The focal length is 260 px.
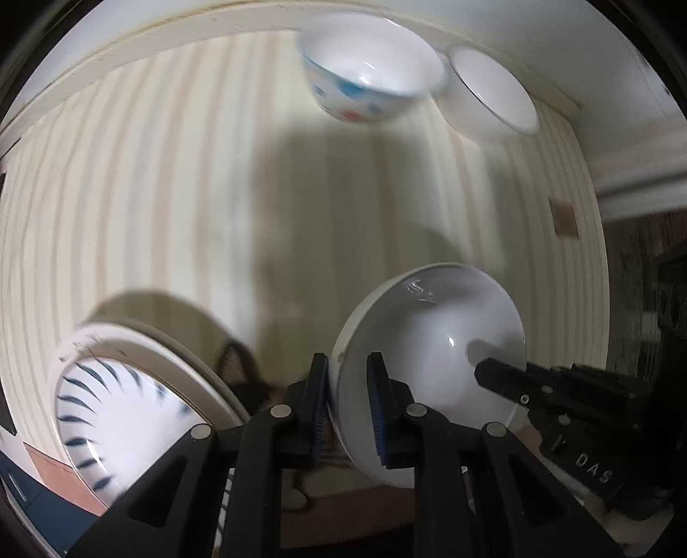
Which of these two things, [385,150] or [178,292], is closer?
[178,292]

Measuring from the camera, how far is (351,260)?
17.8cm

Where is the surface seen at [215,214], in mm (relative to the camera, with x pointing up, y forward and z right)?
(52, 159, -89)

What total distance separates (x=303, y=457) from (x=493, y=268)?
21.3 centimetres

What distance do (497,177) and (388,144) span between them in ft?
0.39

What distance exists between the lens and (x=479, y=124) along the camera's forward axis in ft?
0.60

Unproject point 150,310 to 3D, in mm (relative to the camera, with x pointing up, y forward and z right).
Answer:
(-14, 148, -137)

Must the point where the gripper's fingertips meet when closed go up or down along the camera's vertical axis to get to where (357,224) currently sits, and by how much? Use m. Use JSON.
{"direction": "up", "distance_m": 0.081}

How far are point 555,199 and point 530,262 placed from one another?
11.8cm

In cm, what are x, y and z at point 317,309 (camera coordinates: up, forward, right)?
(-1.2, 17.3, -1.8)

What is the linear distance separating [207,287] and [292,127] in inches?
5.26

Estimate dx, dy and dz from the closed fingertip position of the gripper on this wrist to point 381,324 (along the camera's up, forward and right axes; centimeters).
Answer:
(1.7, 0.7, 1.9)

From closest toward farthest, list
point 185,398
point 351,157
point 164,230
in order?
point 185,398 → point 164,230 → point 351,157

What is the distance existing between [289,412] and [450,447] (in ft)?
0.16

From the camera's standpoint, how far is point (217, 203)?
0.16 meters

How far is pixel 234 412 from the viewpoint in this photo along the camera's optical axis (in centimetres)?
12.7

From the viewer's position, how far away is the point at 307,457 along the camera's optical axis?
0.06 meters

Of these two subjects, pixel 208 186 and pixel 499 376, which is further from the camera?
pixel 208 186

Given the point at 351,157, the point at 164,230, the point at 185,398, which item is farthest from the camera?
the point at 351,157

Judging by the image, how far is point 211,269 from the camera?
15.8cm

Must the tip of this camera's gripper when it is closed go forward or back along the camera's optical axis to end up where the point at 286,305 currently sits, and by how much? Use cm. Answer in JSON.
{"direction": "forward", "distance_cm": 3.8}

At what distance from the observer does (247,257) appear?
164mm

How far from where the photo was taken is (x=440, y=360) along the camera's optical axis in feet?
0.46

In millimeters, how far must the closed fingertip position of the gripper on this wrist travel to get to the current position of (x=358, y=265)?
71

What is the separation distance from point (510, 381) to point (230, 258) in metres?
0.18

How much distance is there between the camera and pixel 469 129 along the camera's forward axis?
0.20 meters

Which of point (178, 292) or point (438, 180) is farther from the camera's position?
point (438, 180)
